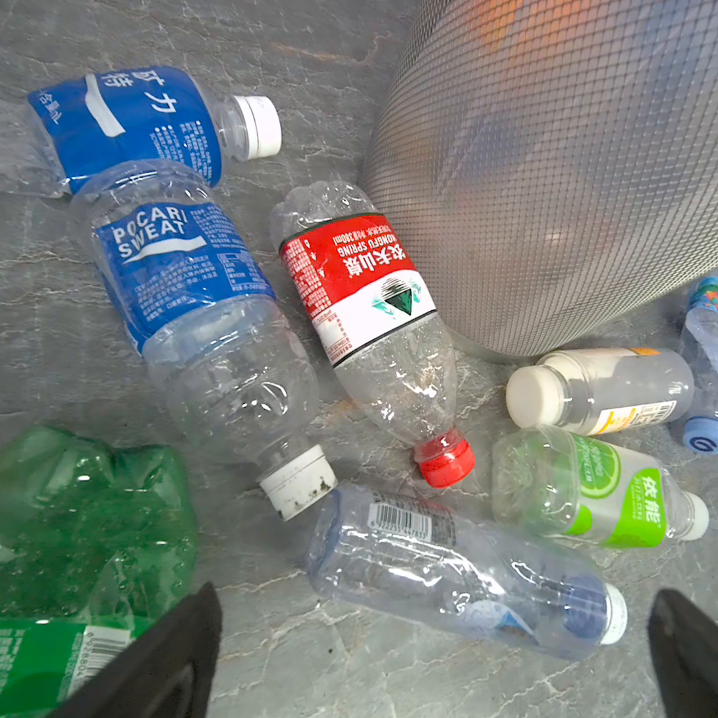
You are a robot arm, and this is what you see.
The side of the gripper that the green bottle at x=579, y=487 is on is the right.
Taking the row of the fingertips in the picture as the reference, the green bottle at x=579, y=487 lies above it.
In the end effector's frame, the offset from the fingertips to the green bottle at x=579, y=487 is 0.092 m to the right, 0.083 m down and 0.136 m forward.
